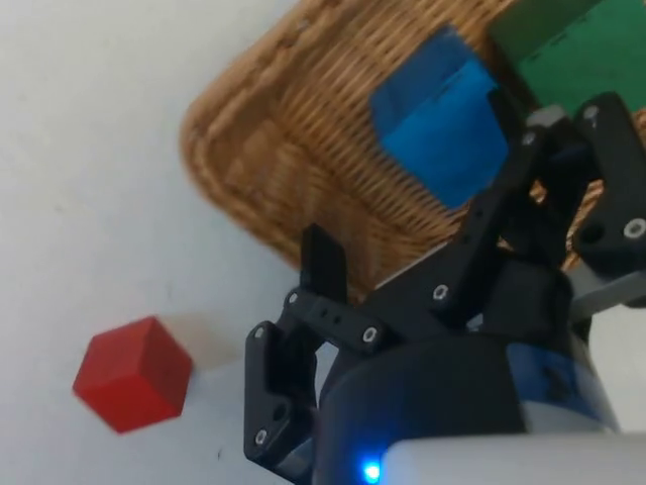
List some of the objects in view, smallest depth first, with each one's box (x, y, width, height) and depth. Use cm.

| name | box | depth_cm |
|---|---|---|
| green block | [491, 0, 155, 113] | 22.8 |
| blue cube | [370, 26, 138, 182] | 24.5 |
| wicker basket | [182, 0, 331, 296] | 30.9 |
| red cube | [73, 316, 120, 117] | 36.8 |

